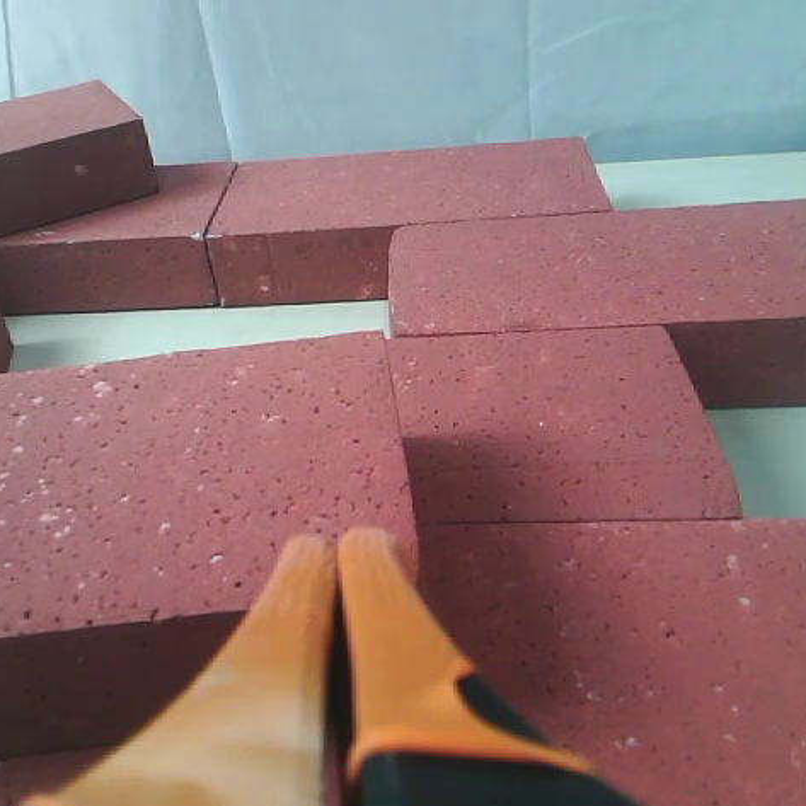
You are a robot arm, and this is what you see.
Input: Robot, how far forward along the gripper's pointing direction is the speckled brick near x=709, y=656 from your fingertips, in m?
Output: About 0.10 metres.
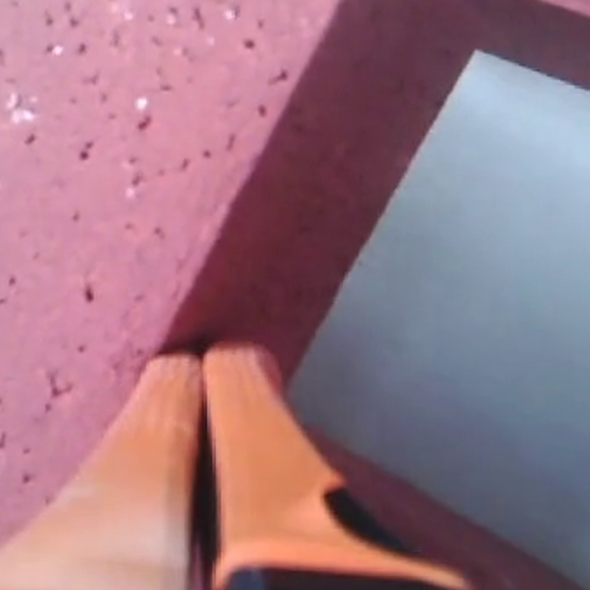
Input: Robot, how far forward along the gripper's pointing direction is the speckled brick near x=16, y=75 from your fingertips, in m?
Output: About 0.02 metres.
